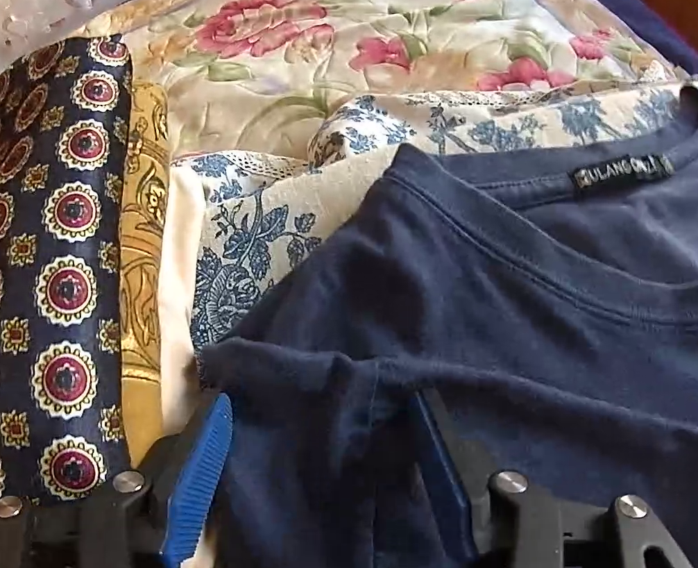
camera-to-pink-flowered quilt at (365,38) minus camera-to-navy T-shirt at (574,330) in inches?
It's 19.0 inches farther away.
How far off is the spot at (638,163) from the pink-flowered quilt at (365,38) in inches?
Estimated: 22.9 inches.
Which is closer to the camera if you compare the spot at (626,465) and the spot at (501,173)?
The spot at (626,465), it seems.
